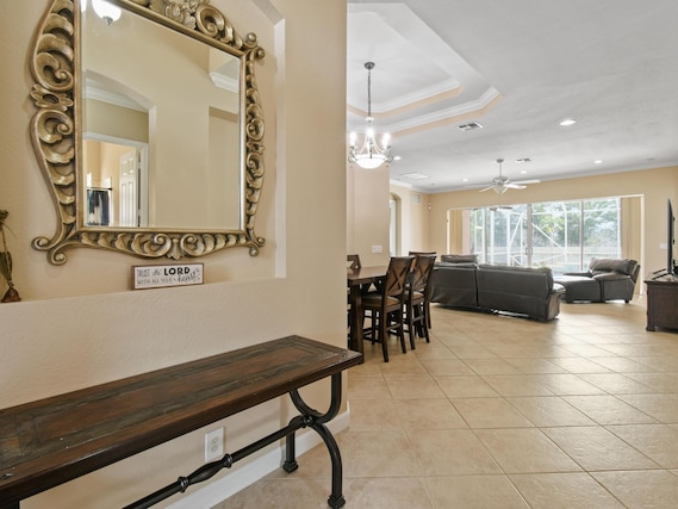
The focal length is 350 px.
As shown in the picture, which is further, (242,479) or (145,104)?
(242,479)

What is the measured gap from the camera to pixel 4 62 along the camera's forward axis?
1.03m

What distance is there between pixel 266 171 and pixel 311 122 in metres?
0.41

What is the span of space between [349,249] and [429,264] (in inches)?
77.1

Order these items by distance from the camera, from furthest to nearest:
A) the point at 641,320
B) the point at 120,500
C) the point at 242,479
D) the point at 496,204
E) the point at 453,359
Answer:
the point at 496,204, the point at 641,320, the point at 453,359, the point at 242,479, the point at 120,500

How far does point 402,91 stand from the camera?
168 inches

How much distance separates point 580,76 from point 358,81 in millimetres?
2167

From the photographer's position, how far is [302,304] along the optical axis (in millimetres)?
1893

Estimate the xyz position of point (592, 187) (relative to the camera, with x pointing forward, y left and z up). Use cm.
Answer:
(779, -559, 147)

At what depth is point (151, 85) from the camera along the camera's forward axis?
1373 millimetres

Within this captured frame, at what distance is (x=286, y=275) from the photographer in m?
1.79

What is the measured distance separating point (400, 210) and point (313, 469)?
818 centimetres

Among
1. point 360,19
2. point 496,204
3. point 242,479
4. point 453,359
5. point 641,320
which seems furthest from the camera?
point 496,204

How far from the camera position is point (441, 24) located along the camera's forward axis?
2540 mm

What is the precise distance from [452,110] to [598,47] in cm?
181

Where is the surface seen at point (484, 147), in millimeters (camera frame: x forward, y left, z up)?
(5800, -2390, 1765)

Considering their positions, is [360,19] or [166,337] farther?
[360,19]

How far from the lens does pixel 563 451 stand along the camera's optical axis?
6.39 feet

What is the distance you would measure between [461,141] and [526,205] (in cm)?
518

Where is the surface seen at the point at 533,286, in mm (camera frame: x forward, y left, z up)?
(5021, -2762, -459)

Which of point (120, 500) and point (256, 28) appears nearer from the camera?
point (120, 500)

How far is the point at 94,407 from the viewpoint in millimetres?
1032

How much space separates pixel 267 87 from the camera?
173cm
